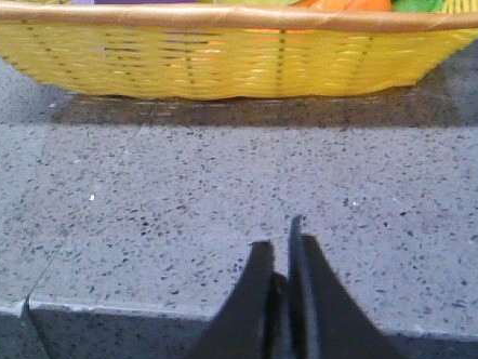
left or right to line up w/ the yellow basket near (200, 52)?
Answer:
Left.
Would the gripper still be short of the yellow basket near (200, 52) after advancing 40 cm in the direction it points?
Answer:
No.
